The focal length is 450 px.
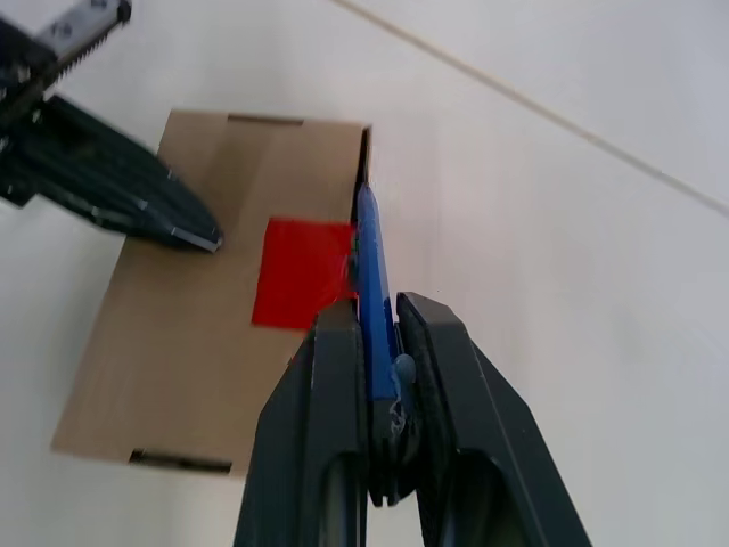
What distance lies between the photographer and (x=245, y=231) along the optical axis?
0.165 meters

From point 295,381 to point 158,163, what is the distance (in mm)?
128

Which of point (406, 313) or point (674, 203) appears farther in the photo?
point (674, 203)

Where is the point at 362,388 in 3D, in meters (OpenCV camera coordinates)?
(0.001, 0.016, 0.063)

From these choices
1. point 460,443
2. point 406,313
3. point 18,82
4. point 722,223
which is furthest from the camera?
point 722,223

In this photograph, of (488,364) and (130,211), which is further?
(130,211)

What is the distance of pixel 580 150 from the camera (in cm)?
26.9

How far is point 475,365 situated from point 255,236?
11.4 centimetres

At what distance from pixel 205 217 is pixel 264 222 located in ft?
0.068

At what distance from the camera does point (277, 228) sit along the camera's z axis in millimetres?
163

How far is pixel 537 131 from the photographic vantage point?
0.274 meters

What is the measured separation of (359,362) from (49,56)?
158 millimetres

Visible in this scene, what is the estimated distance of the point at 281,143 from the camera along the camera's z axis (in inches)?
6.94

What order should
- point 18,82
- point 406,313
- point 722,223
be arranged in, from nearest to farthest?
1. point 406,313
2. point 18,82
3. point 722,223

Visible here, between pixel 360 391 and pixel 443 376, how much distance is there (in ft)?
0.040

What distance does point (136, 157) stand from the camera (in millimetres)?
160

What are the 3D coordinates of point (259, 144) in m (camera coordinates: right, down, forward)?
(-0.039, -0.051, 0.177)

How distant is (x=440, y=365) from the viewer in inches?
2.61

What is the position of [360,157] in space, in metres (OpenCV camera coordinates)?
(0.001, -0.044, 0.173)

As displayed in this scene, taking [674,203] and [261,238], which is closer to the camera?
[261,238]

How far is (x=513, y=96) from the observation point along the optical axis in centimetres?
28.5

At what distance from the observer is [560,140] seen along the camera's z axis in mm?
272

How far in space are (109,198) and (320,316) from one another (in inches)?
4.45
